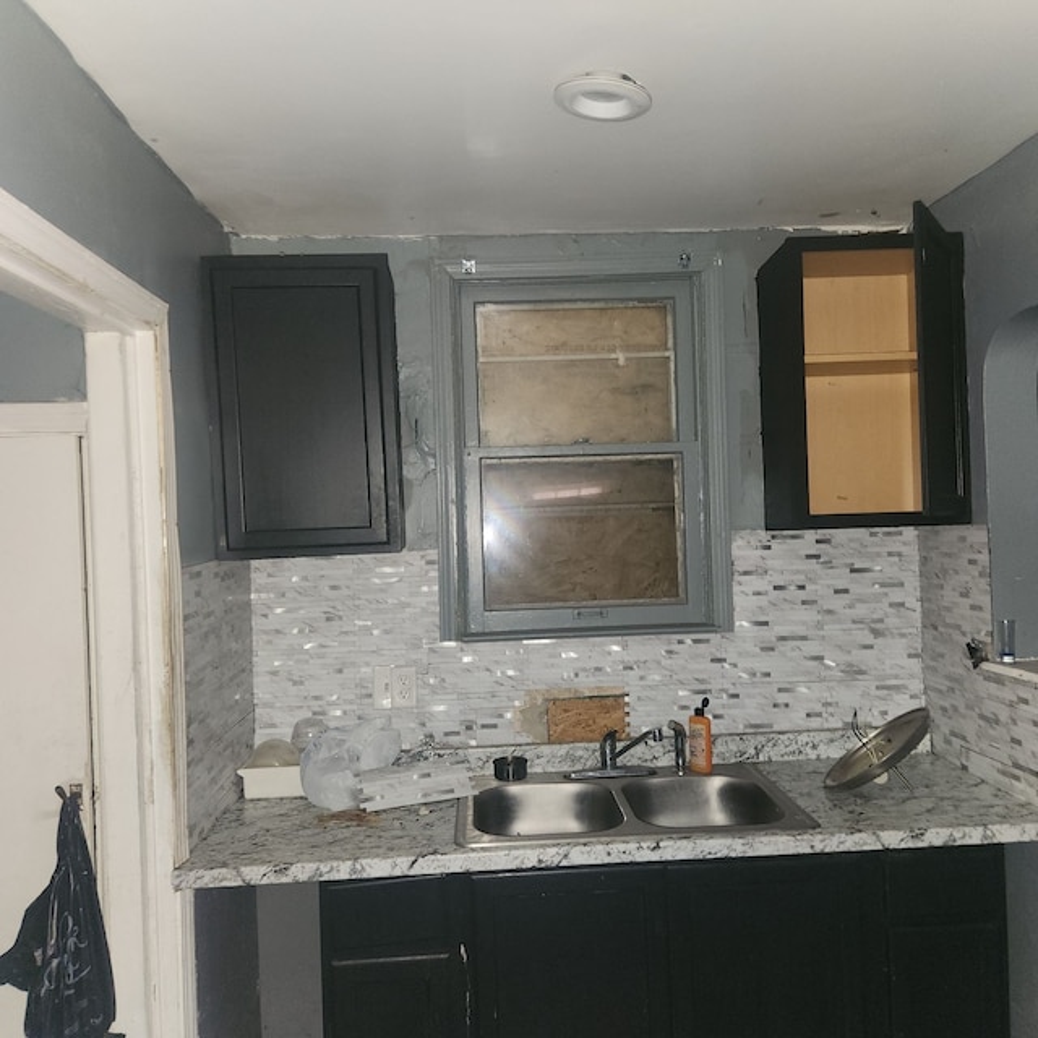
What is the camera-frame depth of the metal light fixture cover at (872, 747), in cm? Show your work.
Edge pixels: (823, 785), (930, 722)
Real size parallel to the image plane ~ 33.3 cm
Apparent size = sqrt((930 - 823)**2 + (785 - 722)**2) = 124 px
Focal length ~ 880 px
Depth = focal length * real size / apparent size = 880 * 33.3 / 124 = 236.3 cm
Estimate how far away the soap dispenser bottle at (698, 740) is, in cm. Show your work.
Edge pixels: (703, 697), (703, 775)
Real size parallel to the image plane ~ 22.6 cm
Apparent size = 775 - 697 = 78 px
Depth = focal length * real size / apparent size = 880 * 22.6 / 78 = 255.0 cm
